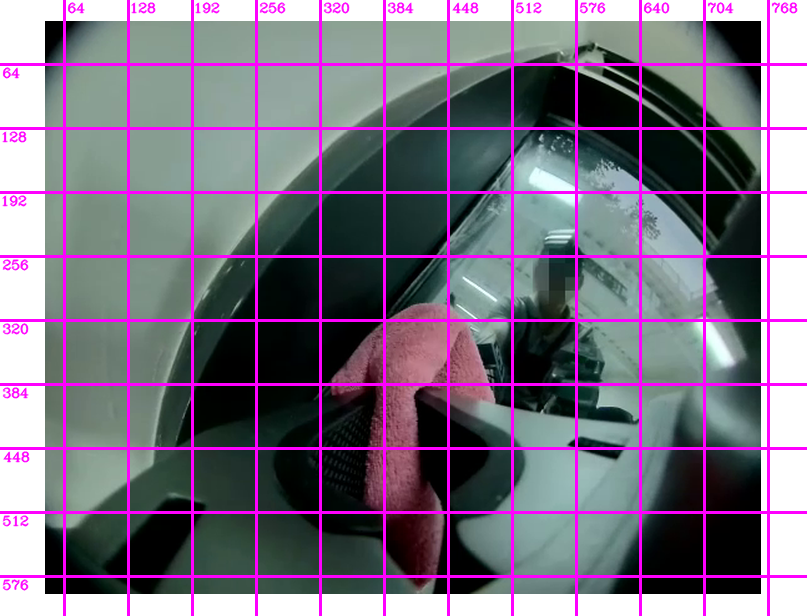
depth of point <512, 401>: 23.0 inches
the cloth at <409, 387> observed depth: 3.5 inches
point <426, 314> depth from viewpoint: 4.4 inches
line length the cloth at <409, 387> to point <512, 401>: 27.2 inches
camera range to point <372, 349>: 4.2 inches
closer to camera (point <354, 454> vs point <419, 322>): point <354, 454>
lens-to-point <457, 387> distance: 4.4 inches
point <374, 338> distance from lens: 4.3 inches
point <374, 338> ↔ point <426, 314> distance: 1.3 inches
